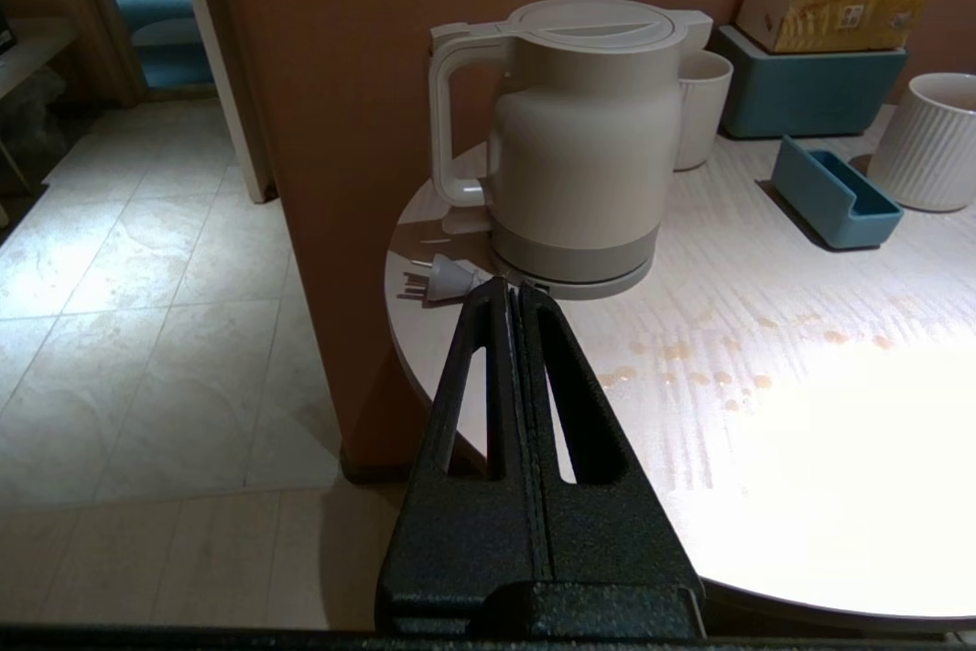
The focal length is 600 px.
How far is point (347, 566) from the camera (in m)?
1.09
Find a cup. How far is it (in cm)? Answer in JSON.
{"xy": [962, 113], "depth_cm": 50.3}
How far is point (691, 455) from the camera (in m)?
0.37
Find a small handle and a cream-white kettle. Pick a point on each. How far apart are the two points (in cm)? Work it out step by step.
Small handle: pixel (474, 43), depth ≈ 39.1 cm
Cream-white kettle: pixel (571, 187), depth ≈ 41.7 cm
Gap in the image plane ≈ 11.1 cm
Depth gap = 41.7 - 39.1 = 2.6 cm
Distance = √(gap in the image plane² + depth gap²) = √(11.1² + 2.6²) = 11.4 cm
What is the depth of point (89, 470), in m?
1.24
